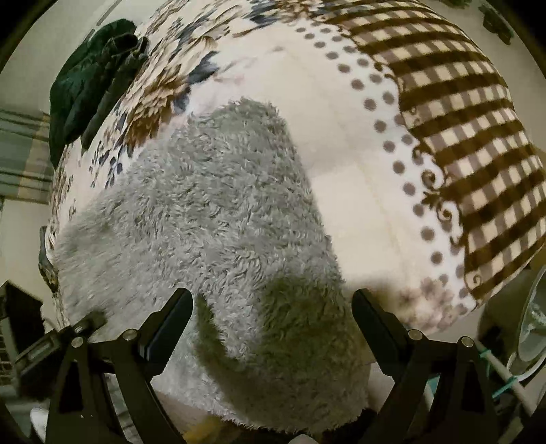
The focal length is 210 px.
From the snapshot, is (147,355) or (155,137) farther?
(155,137)

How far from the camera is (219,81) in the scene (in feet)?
0.53

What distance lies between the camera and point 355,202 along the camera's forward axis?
0.415 ft

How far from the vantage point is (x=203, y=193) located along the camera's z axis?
0.16m

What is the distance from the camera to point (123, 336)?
0.07 meters

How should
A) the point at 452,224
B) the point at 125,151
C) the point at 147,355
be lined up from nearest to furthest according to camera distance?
the point at 147,355
the point at 452,224
the point at 125,151

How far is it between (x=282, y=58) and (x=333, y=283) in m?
0.19

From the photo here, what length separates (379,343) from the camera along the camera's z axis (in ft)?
0.26

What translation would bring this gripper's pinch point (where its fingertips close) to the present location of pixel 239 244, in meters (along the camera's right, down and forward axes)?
(-0.025, -0.029, 0.021)

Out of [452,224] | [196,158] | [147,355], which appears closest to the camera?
[147,355]

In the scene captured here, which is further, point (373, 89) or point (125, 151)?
point (125, 151)

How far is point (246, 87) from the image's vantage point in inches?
5.84

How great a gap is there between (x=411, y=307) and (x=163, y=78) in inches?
14.66

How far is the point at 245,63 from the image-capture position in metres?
0.15

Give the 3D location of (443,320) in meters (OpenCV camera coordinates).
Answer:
(0.122, 0.062, 0.103)

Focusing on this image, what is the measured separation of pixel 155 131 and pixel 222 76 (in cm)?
10.0

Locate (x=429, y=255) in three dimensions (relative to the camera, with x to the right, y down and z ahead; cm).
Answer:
(10.3, 1.5, 11.1)

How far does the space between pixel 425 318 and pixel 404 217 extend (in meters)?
0.07

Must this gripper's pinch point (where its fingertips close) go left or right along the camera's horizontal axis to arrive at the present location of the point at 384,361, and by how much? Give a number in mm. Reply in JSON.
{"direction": "right", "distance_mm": 48}

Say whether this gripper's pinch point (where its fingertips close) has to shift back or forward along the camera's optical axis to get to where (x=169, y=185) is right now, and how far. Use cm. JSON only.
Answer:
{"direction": "forward", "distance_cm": 4.4}

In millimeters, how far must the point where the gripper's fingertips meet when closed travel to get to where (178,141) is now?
157

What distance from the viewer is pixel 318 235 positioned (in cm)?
13.5

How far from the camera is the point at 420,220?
11.3cm

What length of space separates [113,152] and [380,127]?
1.174 ft

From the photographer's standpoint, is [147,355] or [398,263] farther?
[398,263]

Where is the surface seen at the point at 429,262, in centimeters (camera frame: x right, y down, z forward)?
(10.3, 1.9, 11.0)

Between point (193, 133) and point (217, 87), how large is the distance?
0.05 metres
